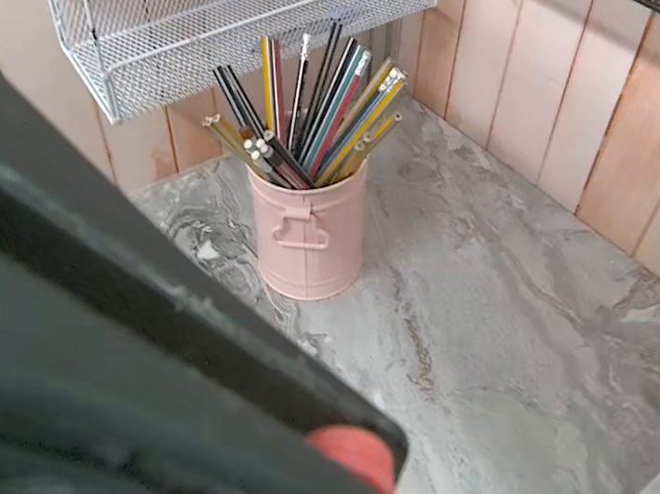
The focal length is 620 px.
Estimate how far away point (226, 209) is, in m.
0.601
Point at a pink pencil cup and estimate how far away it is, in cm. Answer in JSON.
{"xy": [308, 221], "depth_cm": 46.9}
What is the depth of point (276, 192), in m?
0.458
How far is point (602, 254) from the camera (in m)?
0.561
